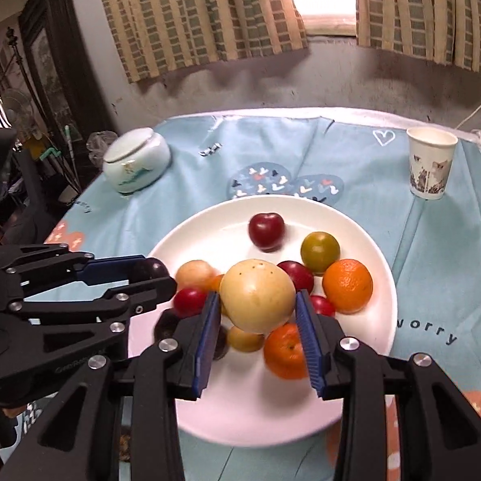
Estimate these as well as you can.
Supposing the image were spun a quarter turn twice, would the dark wrinkled fruit at (147, 269) lie to the left or right of the smooth tan round fruit at (257, 292)?
A: right
B: left

A: right

To guide a person at the camera from the dark wrinkled fruit at (147, 269) to the smooth tan round fruit at (257, 292), do I say go left or right?
A: right
B: left

A: right

With depth measured from the camera, does `depth(the smooth tan round fruit at (257, 292)) < depth(the dark wrinkled fruit at (147, 269))` hold?
A: yes
B: no

A: yes

